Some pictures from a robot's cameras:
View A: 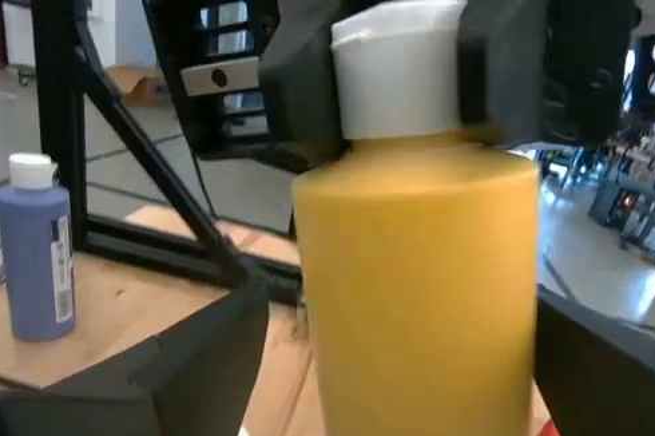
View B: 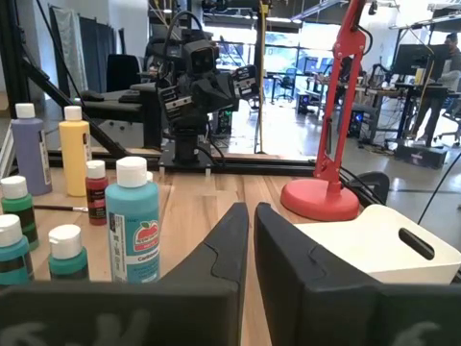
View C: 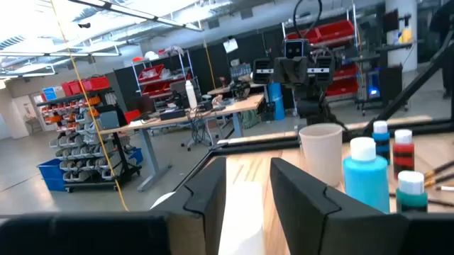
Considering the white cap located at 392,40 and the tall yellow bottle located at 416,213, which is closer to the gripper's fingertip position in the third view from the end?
the tall yellow bottle

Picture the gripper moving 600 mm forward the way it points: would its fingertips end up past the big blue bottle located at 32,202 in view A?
yes

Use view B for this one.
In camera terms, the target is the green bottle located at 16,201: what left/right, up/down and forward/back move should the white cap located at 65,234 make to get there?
left: 116 mm, up: 22 mm and forward: 105 mm

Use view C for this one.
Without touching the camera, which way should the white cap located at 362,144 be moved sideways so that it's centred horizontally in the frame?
left

